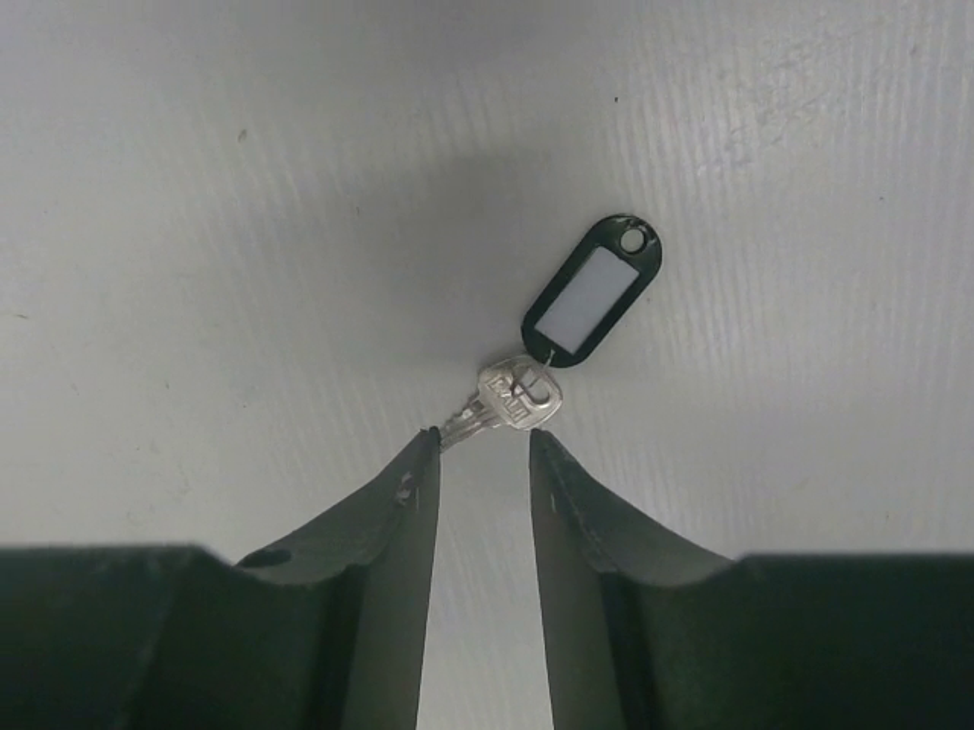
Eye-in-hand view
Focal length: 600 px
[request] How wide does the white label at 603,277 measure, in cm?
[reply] Approximately 1.3 cm.
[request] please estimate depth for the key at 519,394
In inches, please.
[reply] 7.0 in.
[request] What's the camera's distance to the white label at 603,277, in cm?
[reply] Roughly 16.2 cm from the viewpoint.
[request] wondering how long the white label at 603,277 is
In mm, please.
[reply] My estimate is 29 mm.
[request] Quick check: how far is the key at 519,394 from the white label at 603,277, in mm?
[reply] 43 mm
